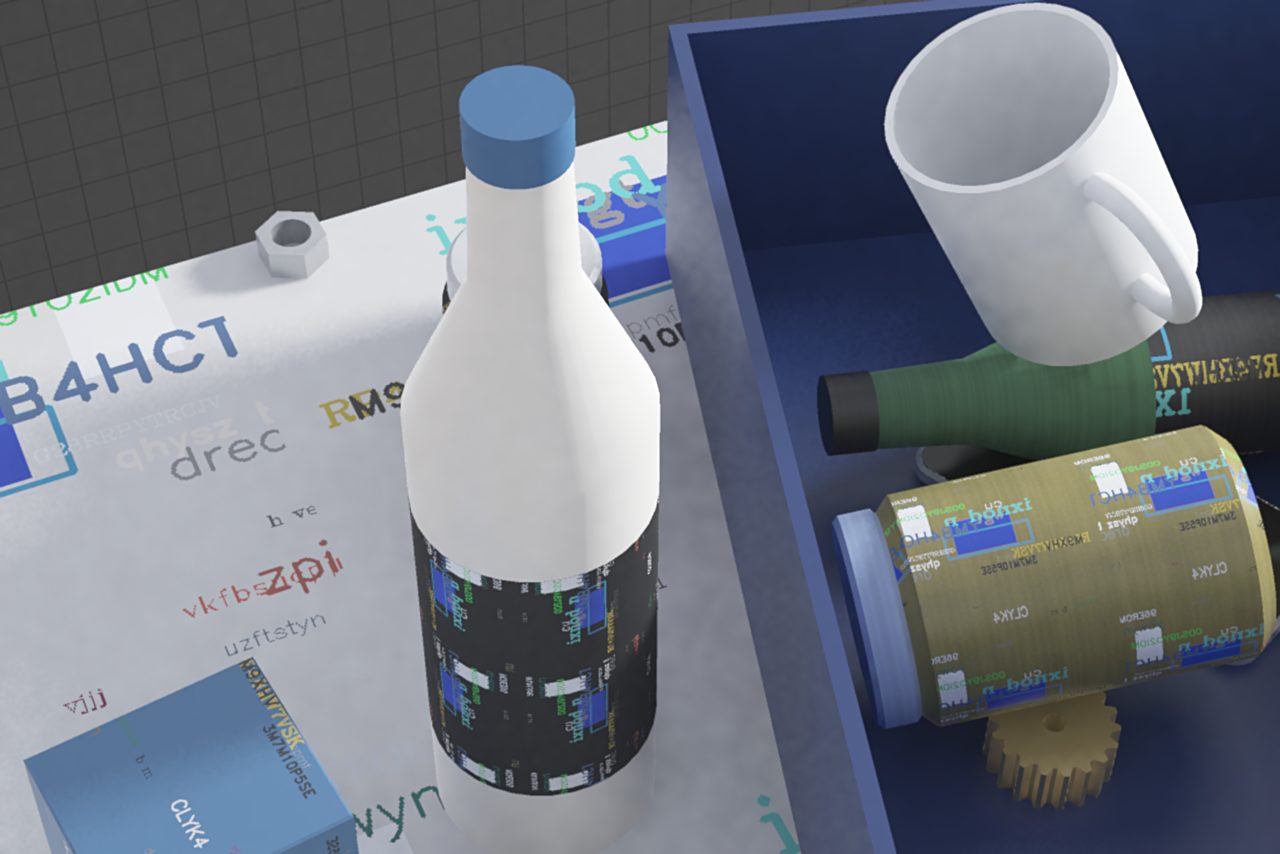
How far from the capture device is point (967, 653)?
0.828 metres

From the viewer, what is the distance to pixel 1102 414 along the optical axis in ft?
3.043

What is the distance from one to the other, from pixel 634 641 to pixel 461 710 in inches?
2.43

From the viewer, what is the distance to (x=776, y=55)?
0.988 metres

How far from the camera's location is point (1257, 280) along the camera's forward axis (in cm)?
105.1

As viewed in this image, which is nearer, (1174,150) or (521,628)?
(521,628)

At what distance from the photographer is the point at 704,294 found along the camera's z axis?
958 millimetres

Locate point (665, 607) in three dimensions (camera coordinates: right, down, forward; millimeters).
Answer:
(9, 66, 939)

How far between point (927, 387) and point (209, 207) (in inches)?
19.29

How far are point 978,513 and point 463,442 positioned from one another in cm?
19.8

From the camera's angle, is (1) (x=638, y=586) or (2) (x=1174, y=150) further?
(2) (x=1174, y=150)

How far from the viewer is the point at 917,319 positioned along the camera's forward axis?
1035mm

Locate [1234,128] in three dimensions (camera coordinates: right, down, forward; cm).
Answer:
(24.4, -12.2, 105.2)

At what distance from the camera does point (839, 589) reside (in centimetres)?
94.1

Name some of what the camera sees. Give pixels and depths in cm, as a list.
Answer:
- jar (1056,579): 82.5 cm
- bottle (1076,401): 92.7 cm

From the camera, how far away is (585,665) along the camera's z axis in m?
0.789

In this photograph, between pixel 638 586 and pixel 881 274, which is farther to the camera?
pixel 881 274

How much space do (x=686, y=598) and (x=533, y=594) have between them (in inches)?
7.50
